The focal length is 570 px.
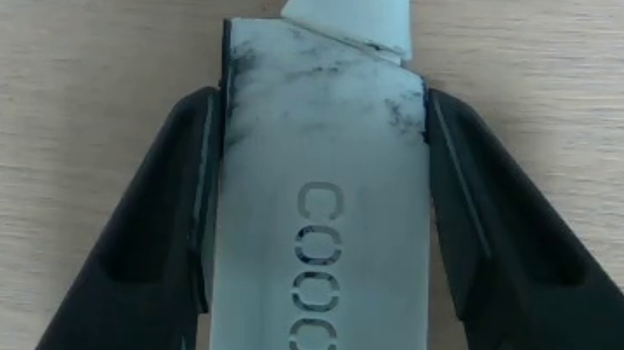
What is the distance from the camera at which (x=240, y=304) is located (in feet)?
0.38

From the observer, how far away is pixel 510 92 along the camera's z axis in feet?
0.48

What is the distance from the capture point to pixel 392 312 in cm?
11.8

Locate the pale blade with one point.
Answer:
[325, 233]

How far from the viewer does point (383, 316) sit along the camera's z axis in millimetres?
117

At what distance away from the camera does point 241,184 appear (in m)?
0.12

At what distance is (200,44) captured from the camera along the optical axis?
5.63 inches
